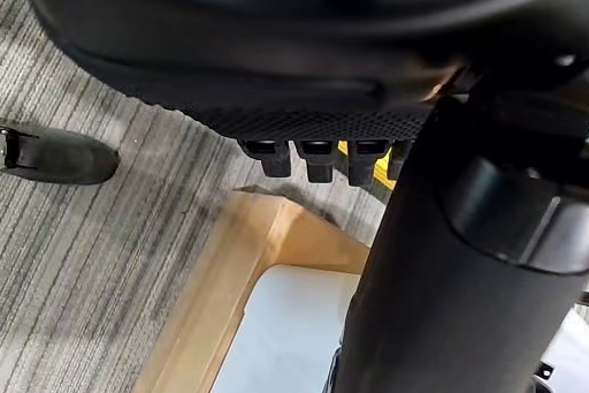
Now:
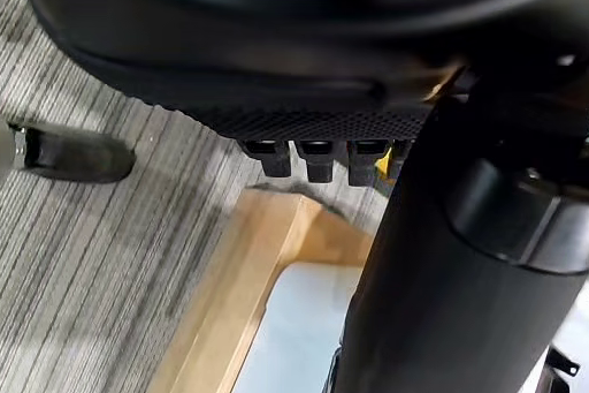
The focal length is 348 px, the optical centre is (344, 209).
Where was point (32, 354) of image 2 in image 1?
[14, 356]
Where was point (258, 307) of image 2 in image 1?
[236, 311]
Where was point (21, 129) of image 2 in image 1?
[1, 131]
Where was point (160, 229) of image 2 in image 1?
[144, 232]
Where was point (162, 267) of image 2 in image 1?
[147, 270]
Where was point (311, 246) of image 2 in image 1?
[291, 249]
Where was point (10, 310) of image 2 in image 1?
out of view
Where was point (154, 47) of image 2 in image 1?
on the gripper
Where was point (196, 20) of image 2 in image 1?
on the gripper
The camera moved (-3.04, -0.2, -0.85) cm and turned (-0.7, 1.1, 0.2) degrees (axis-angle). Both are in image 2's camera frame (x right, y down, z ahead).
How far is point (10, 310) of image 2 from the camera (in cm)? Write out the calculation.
Match in image 1: out of view, so can't triangulate
Depth: about 43.0 cm
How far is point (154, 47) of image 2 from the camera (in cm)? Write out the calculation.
Match in image 1: it moves with the camera, so can't triangulate
Depth: about 5.3 cm
